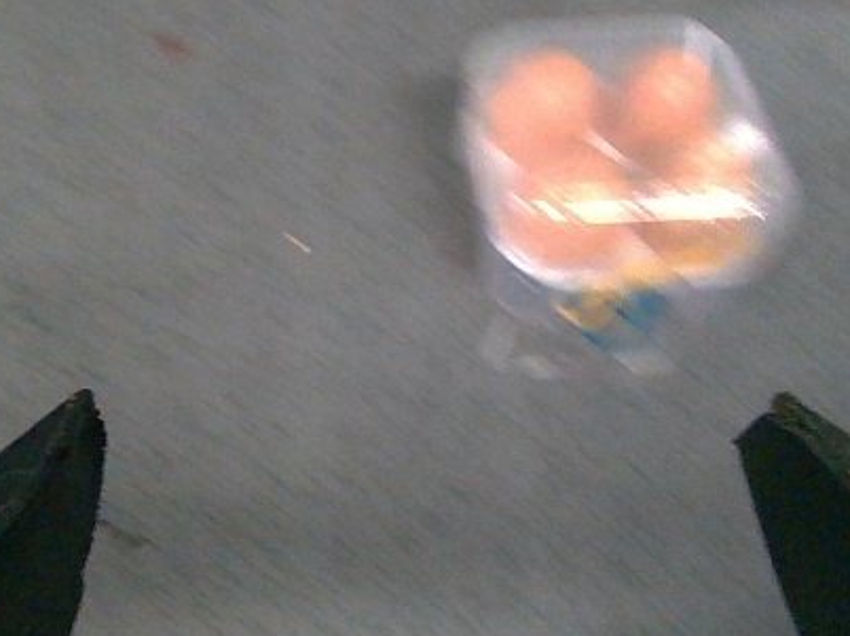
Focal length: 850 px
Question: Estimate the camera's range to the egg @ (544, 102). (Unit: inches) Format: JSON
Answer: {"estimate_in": 11.7}

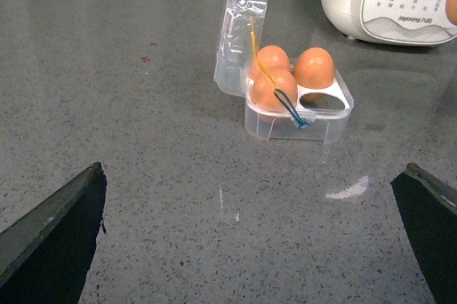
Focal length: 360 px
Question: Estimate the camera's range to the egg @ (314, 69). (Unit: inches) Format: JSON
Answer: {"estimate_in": 13.7}

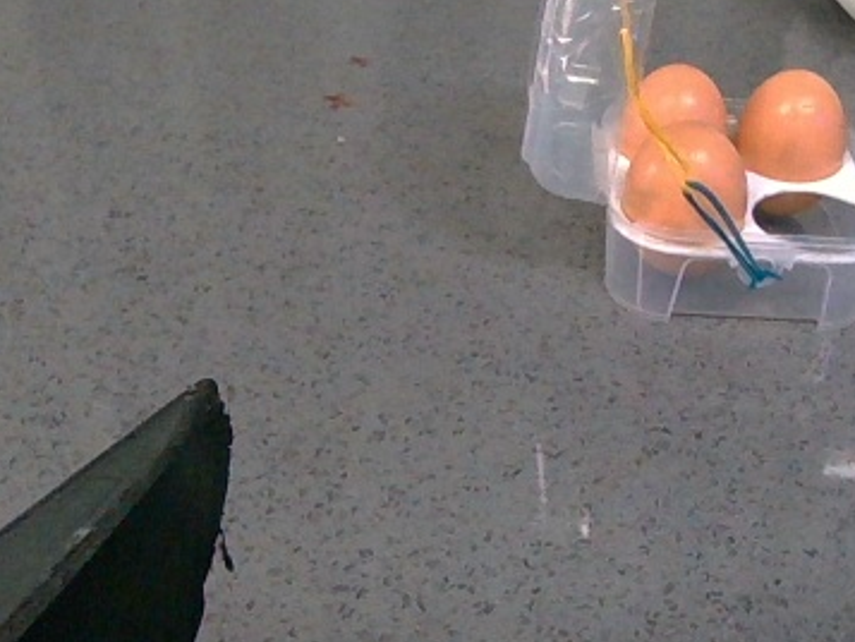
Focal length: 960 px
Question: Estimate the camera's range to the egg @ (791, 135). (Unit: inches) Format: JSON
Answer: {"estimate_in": 13.7}

